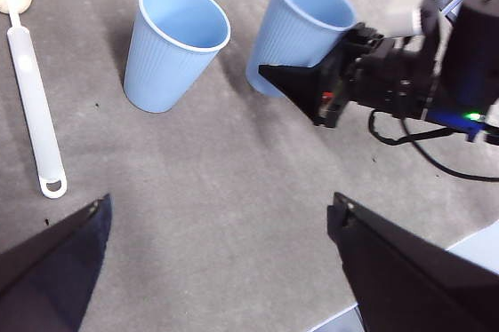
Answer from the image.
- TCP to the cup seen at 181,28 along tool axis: 291 millimetres
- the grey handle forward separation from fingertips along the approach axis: 200 millimetres
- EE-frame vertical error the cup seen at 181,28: 23 millimetres up
